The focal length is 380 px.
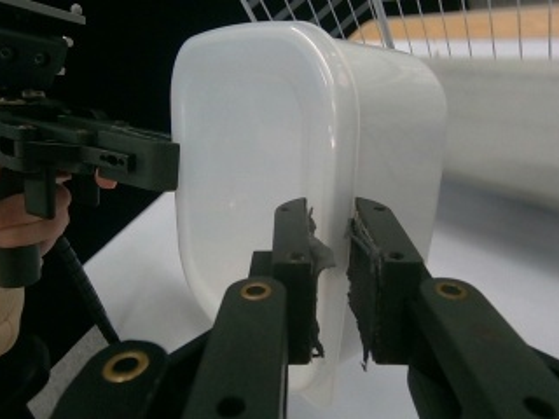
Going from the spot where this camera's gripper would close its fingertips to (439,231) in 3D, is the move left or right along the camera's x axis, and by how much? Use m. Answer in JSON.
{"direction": "right", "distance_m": 0.110}

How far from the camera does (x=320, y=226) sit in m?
0.101

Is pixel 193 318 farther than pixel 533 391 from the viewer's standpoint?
Yes

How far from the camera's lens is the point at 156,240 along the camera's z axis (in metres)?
0.470

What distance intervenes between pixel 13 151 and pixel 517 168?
0.316 m

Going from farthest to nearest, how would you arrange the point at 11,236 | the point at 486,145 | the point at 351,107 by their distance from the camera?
the point at 486,145
the point at 11,236
the point at 351,107

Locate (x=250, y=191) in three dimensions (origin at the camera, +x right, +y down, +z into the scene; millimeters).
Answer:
(-12, -8, 157)

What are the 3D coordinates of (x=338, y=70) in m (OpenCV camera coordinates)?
(0.015, -0.036, 0.096)

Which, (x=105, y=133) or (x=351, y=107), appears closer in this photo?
(x=351, y=107)

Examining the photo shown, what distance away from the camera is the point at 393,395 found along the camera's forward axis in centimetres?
23.0

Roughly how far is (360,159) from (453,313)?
6.1 centimetres

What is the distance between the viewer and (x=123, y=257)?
478 millimetres

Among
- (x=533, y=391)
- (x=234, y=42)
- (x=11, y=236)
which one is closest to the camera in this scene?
(x=533, y=391)

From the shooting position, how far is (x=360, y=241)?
89 millimetres

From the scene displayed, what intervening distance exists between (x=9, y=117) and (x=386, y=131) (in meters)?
0.173

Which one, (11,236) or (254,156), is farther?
(11,236)

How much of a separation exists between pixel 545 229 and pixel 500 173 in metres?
0.053

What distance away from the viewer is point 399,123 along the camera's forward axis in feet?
0.414

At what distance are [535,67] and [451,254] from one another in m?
0.207

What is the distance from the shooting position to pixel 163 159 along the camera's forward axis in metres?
0.179

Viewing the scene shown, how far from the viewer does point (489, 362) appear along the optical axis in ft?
0.164

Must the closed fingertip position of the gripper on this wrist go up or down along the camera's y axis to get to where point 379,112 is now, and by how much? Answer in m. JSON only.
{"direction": "up", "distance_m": 0.037}

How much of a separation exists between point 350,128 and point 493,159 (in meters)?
0.248

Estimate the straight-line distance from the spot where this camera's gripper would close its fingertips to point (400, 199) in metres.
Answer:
0.042

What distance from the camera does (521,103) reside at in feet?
1.032

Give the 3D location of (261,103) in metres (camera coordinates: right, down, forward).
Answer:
(-0.006, -0.036, 0.131)

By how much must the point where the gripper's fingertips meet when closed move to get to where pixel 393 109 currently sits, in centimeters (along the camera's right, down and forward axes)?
(2.3, -4.0, 1.2)
